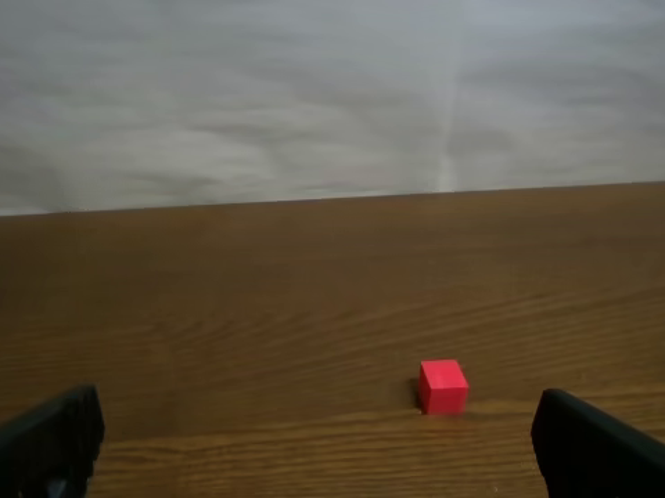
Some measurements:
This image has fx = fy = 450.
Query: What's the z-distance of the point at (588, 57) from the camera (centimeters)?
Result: 61.7 centimeters.
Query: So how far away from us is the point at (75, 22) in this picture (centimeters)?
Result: 50.6 centimeters.
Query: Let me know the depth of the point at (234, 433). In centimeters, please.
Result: 29.9 centimeters.
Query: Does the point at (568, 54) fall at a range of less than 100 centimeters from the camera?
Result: Yes.
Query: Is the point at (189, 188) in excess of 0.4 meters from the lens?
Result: Yes.
